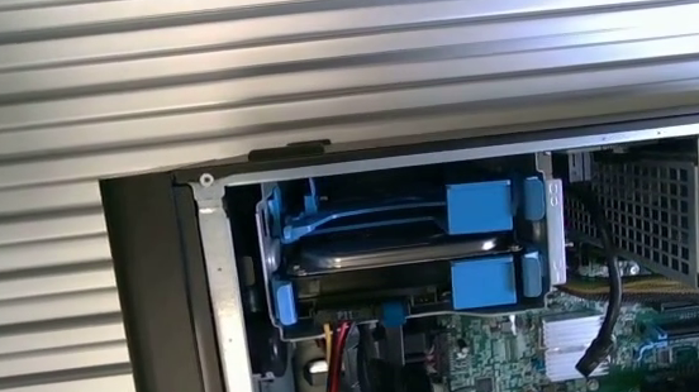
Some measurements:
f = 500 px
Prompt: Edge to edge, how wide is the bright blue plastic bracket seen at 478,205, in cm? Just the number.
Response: 2.7

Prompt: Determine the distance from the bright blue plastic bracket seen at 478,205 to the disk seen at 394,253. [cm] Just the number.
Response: 4.0

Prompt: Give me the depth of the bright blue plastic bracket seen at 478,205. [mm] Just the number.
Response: 202

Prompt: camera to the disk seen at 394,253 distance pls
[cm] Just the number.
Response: 21.2

